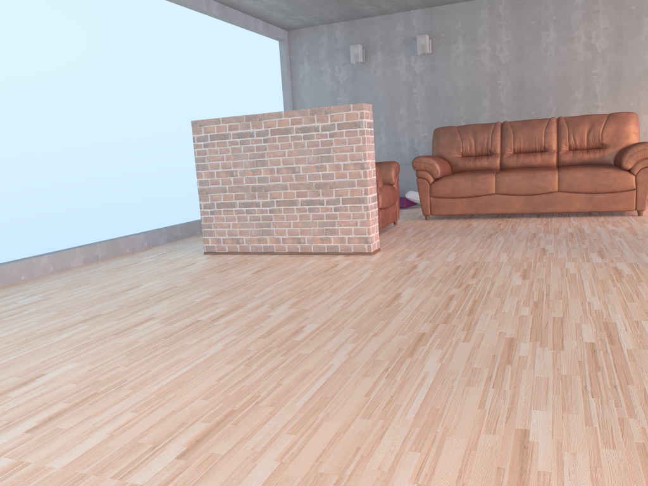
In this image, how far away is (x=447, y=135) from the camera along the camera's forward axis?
6.25 m

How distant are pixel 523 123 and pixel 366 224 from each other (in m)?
2.96

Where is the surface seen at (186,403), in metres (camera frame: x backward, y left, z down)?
(-1.71, 0.42, 0.49)

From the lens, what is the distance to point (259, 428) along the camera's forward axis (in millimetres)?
1518

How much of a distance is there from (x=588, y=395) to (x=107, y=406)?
4.66ft

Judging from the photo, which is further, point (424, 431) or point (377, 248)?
point (377, 248)

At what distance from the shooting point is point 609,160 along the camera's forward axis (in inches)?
219

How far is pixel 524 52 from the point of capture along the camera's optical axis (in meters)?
6.72

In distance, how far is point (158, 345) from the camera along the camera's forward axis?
228 cm

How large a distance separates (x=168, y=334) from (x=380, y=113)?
18.6 ft

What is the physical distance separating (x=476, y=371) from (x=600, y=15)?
19.9 feet

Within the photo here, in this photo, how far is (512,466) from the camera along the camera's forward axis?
1.26 meters

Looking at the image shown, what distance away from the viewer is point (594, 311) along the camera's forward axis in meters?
2.34

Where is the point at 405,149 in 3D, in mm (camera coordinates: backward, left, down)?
(-7449, -1088, -1239)

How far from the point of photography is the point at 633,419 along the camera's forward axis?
1431 millimetres

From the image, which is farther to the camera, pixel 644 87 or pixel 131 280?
pixel 644 87

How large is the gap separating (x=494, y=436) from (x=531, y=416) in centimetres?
16

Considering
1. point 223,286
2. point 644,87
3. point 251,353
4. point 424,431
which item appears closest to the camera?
point 424,431

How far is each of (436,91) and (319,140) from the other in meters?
3.71

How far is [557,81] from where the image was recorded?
6642 mm

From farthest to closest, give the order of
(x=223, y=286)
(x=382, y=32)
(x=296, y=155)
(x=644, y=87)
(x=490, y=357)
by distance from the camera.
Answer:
(x=382, y=32), (x=644, y=87), (x=296, y=155), (x=223, y=286), (x=490, y=357)

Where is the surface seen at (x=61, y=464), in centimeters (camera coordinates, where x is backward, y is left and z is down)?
(-140, 65, 55)

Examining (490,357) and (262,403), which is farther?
(490,357)
